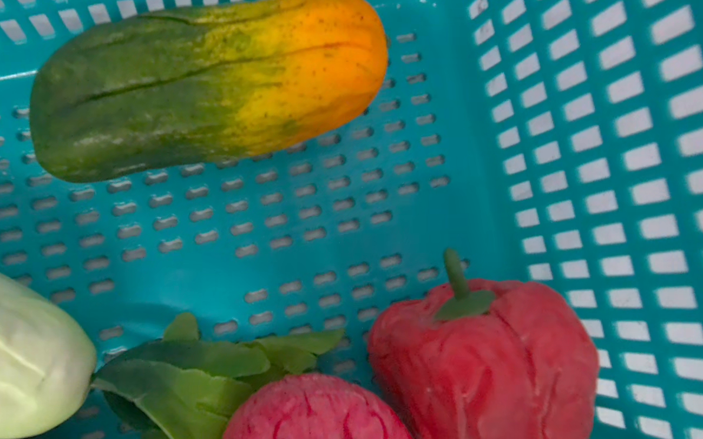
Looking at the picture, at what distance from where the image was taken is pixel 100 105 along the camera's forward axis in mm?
117

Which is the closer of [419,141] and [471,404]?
[471,404]

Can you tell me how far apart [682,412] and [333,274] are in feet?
0.396

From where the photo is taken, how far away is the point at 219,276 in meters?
0.158

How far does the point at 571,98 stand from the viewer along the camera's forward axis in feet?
0.536

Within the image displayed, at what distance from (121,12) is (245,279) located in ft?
0.349

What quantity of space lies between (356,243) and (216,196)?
6.3 cm

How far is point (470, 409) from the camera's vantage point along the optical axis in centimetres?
12.2

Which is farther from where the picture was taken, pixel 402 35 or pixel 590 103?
pixel 402 35

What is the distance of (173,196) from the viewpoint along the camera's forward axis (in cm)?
15.6

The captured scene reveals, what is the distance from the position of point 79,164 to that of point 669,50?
0.182 metres

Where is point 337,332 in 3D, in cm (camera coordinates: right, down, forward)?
(-0.7, 4.5, 16.8)

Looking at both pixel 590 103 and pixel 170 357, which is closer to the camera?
pixel 170 357

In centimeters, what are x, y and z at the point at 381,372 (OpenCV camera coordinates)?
(1.0, 5.2, 14.4)

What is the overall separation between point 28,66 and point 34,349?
0.107 m

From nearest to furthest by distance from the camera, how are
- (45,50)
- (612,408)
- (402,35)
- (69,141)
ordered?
(69,141), (45,50), (612,408), (402,35)

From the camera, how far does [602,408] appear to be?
16.8cm

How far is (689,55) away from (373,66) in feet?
0.283

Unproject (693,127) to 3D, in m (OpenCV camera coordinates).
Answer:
(0.094, -0.023, 0.138)

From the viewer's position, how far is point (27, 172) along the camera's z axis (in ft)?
0.460

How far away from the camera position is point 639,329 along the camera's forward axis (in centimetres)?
15.4

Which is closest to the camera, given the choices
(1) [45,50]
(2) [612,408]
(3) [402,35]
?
(1) [45,50]

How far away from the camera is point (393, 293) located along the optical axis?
17.9 centimetres
